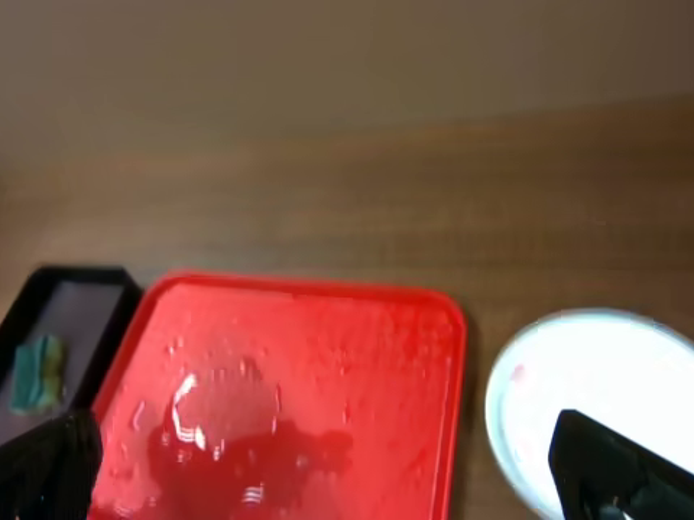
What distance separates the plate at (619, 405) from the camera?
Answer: Approximately 40.9 cm.
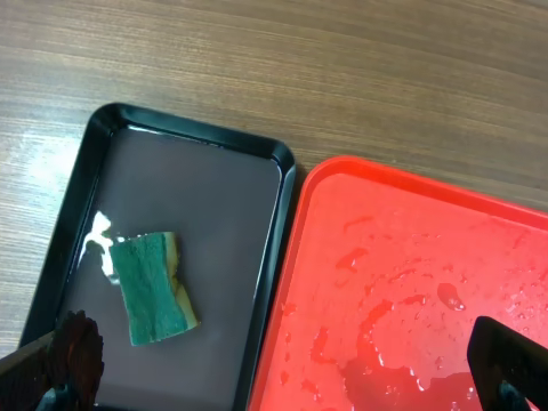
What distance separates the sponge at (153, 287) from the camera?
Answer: Approximately 31.7 cm.
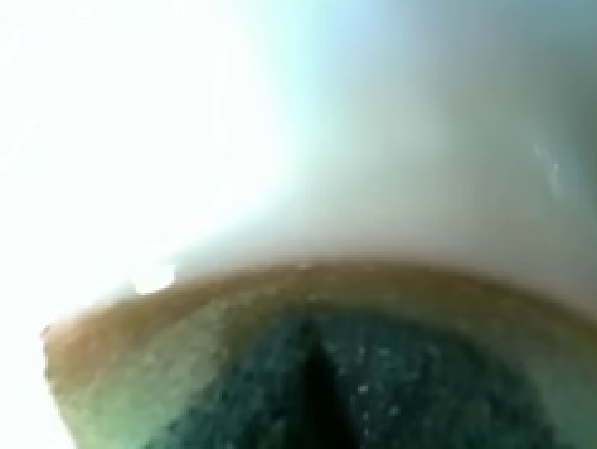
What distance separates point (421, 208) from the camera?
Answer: Approximately 8.1 cm.
